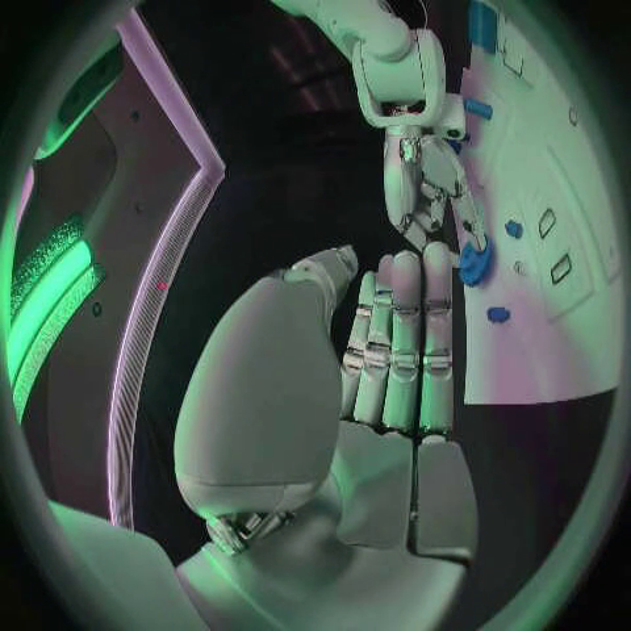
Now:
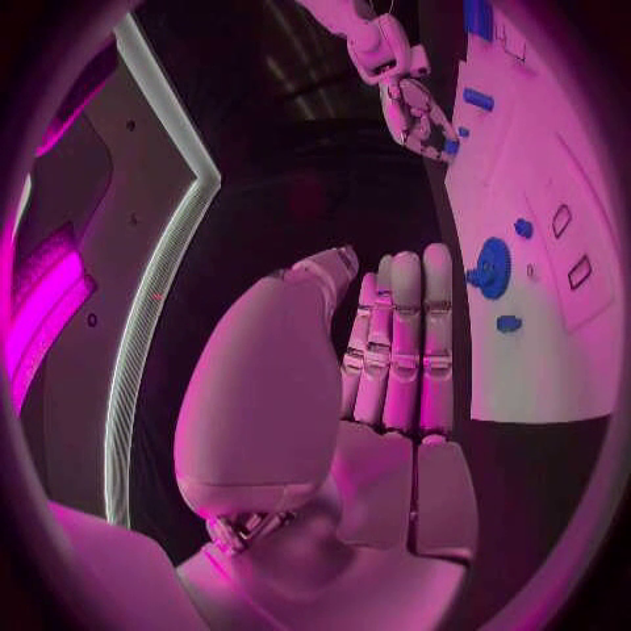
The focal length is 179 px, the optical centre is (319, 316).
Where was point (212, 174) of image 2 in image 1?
[216, 163]
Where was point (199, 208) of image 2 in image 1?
[202, 198]
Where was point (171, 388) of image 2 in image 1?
[175, 375]
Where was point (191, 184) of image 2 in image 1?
[195, 173]
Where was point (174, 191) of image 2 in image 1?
[177, 181]
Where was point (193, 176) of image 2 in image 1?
[197, 166]
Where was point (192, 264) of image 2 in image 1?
[196, 254]
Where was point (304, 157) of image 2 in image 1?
[308, 148]
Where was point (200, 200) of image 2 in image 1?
[204, 190]
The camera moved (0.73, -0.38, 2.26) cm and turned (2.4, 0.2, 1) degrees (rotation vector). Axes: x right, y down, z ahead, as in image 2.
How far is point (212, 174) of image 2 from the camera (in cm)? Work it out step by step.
Same point in image 1: (216, 163)
Lens distortion: too large to triangulate
Depth by eye ≈ 121.3 cm
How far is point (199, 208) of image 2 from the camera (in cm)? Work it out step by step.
Same point in image 1: (202, 198)
Lens distortion: too large to triangulate
Depth by eye ≈ 115.1 cm
